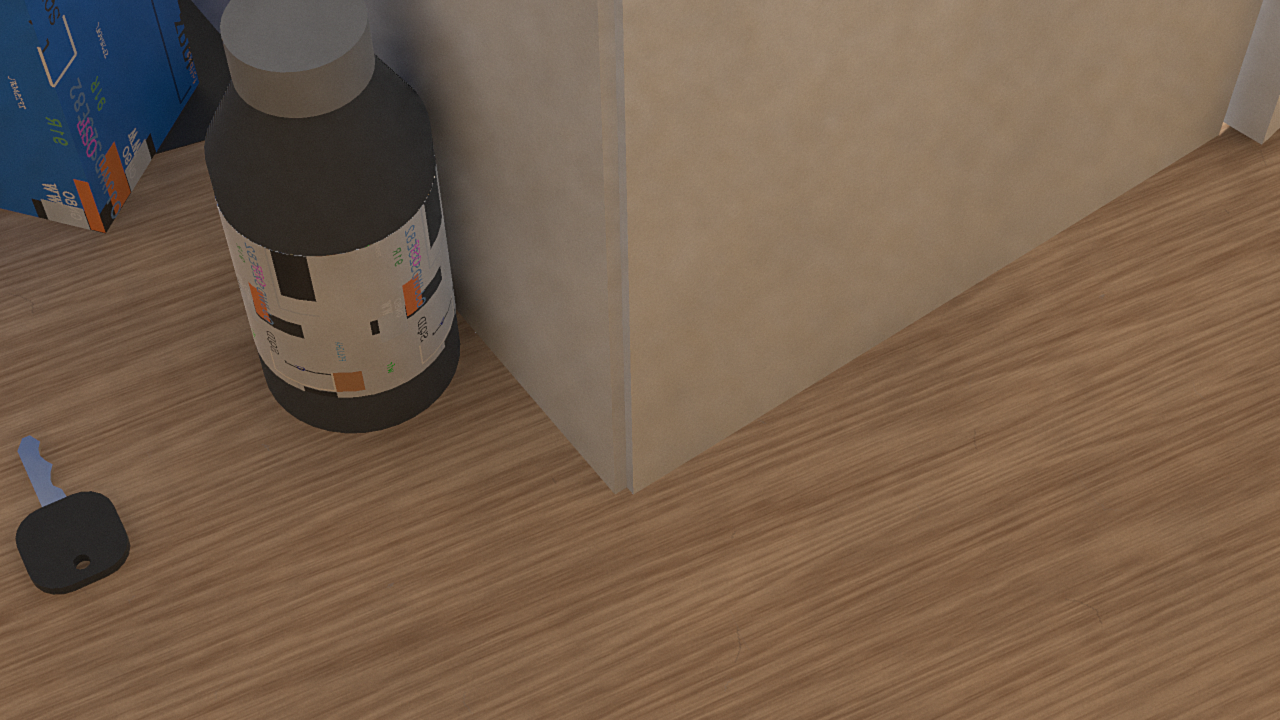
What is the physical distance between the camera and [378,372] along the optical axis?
1.494 ft

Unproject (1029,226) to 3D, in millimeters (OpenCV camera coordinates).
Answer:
(99, -34, 495)

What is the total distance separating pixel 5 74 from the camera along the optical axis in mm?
469

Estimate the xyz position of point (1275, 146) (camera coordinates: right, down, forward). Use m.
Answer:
(0.172, -0.058, 0.527)

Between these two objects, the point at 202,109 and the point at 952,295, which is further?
the point at 202,109

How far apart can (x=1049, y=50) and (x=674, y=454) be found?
12.7 cm

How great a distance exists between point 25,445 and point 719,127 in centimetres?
19.7

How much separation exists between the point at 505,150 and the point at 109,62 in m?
0.136

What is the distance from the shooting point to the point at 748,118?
38.5 centimetres

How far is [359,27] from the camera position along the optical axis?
0.396 metres

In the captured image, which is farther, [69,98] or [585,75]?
[69,98]

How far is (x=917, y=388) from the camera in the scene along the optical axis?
479mm

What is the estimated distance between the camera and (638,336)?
1.360 feet

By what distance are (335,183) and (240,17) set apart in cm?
3.9

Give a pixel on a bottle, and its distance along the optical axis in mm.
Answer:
(332, 216), 410 mm

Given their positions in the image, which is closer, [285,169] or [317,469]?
[285,169]

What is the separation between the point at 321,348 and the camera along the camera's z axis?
1.462 ft

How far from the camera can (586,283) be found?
0.408m
